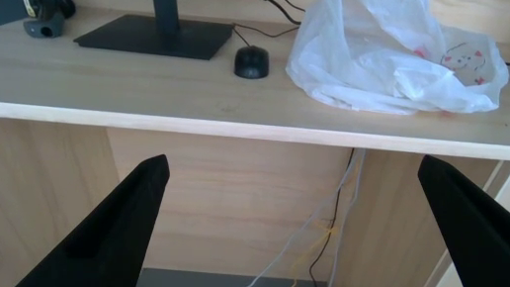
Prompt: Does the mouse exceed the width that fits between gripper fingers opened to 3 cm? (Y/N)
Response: Y

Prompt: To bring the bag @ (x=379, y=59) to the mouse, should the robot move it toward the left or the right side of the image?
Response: left

